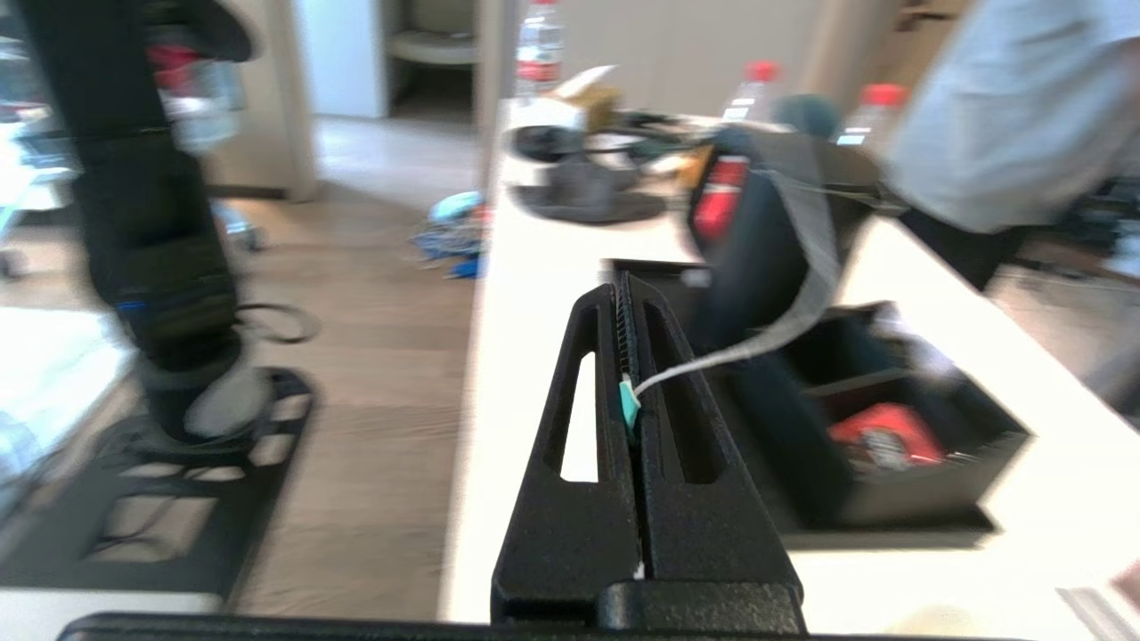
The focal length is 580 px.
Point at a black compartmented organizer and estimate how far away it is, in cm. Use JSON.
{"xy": [793, 390], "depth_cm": 42.9}
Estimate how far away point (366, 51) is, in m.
3.40
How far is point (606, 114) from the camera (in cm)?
105.7
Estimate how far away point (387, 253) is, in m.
2.33
